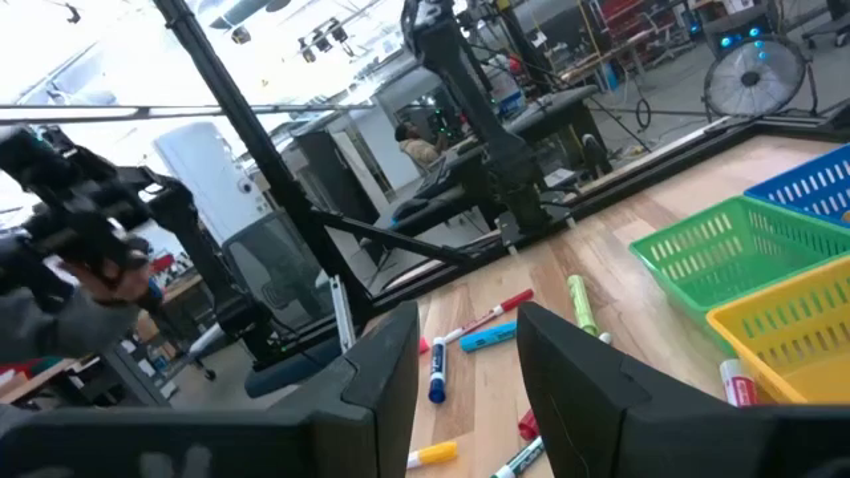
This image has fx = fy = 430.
Question: distance from camera to the orange highlighter located at [438, 453]?
Answer: 378 mm

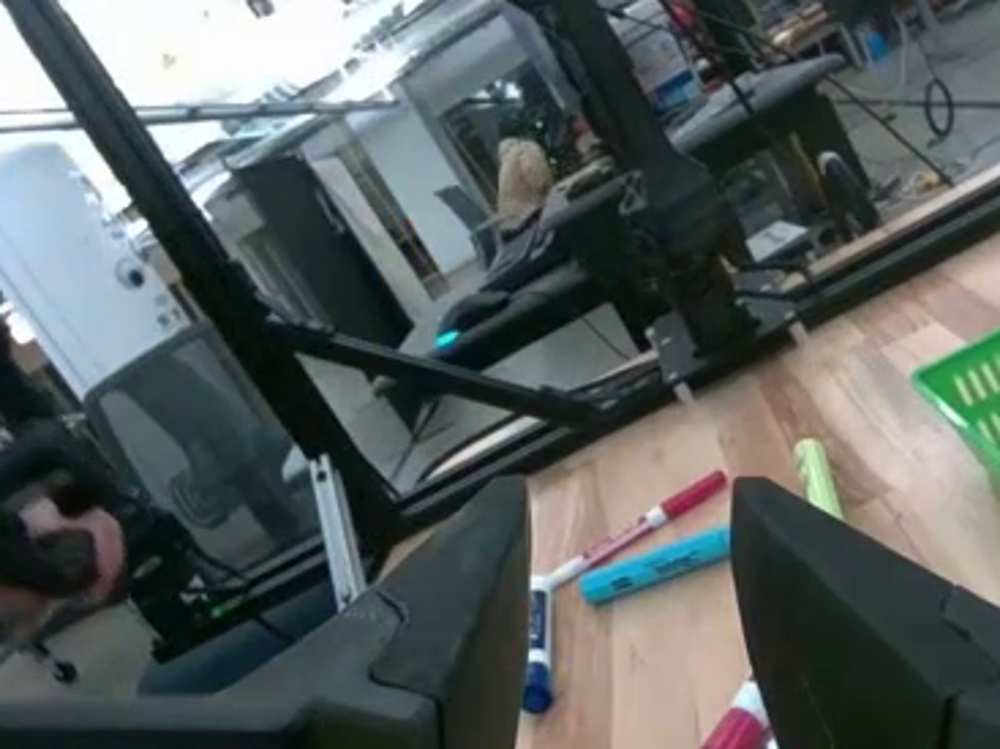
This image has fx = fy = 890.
Question: distance from camera to the green marker located at [810, 453]?
Answer: 515 mm

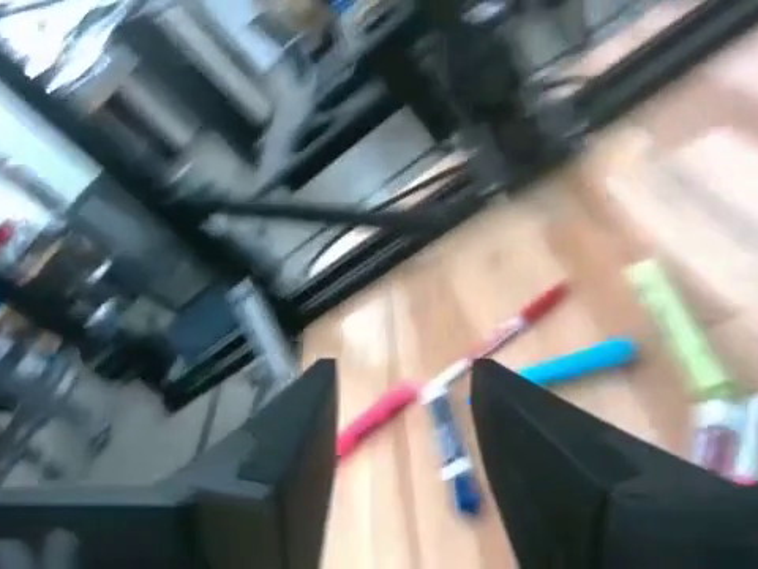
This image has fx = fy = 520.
Question: distance from camera to the green marker located at [712, 386]?
Answer: 293 mm

